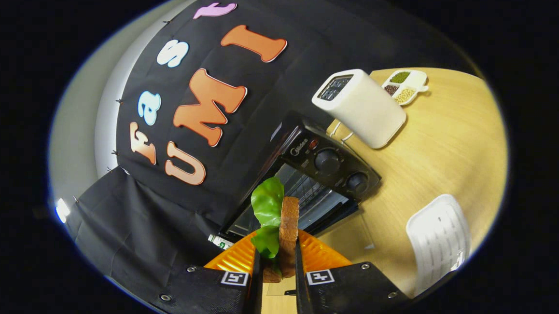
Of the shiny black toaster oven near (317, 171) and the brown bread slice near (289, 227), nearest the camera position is the brown bread slice.
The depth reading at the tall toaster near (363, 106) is 243 millimetres.
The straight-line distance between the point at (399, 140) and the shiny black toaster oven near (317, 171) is 204 millimetres.
